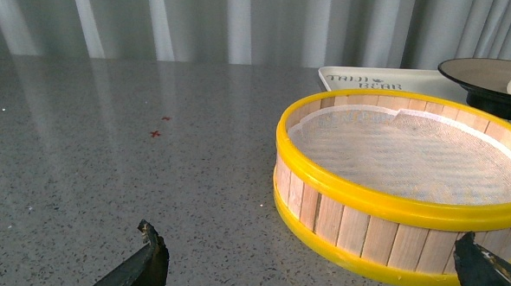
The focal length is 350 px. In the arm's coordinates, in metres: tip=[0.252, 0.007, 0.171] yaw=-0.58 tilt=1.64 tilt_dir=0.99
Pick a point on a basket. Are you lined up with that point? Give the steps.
Basket: at (395, 239)
Going straight down, the gripper lands: below the picture
Offset right in the picture ≈ 0.068 m
Offset up in the picture ≈ 0.096 m
Picture right, in the arm's axes = (cos(yaw), sin(yaw)) = (cos(-0.58), sin(-0.58)) = (0.836, -0.548)
Picture up, in the arm's axes = (-sin(yaw), cos(yaw)) = (0.548, 0.836)
Move = offset right × picture right + offset up × picture up = 0.068 × (0.836, -0.548) + 0.096 × (0.548, 0.836) = (0.109, 0.043) m
Goal = tip + move = (0.252, 0.007) + (0.109, 0.043) = (0.361, 0.050) m
Distance to move = √(0.109² + 0.043²) = 0.117 m
Lined up (within 0.02 m)? 0.117 ≥ 0.02, so no
